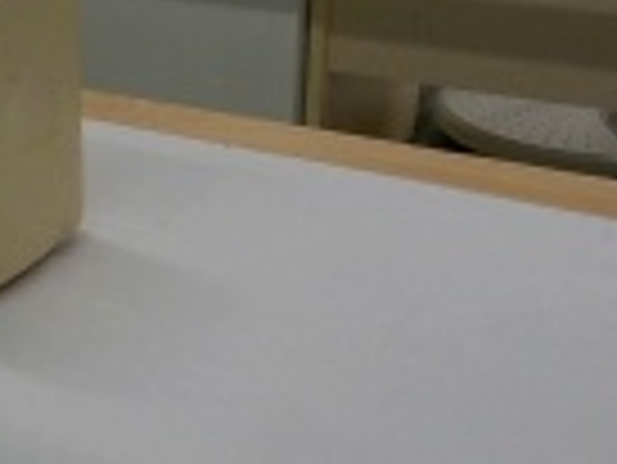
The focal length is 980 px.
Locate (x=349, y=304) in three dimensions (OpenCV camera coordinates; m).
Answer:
(0.013, 0.026, 0.356)

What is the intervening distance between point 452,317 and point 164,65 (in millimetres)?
1411

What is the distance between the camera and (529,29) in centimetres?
149.4

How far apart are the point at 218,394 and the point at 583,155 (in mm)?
1701

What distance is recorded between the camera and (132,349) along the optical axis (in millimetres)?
320

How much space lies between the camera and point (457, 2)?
59.46 inches

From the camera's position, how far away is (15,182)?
1.083ft

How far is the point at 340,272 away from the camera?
37.6cm

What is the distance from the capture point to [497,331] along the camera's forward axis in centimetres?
34.6

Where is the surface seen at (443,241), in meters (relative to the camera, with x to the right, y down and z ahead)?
(0.050, 0.004, 0.404)

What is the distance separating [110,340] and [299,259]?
0.09 meters

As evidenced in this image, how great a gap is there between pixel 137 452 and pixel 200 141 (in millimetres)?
243

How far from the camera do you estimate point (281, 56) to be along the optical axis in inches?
63.37

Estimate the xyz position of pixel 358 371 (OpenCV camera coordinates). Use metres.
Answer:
(0.014, 0.044, 0.317)

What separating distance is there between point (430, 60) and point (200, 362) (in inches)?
51.32

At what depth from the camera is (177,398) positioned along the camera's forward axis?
29.6 centimetres

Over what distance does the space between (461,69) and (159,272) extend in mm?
1246

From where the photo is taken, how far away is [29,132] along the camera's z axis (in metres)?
0.33
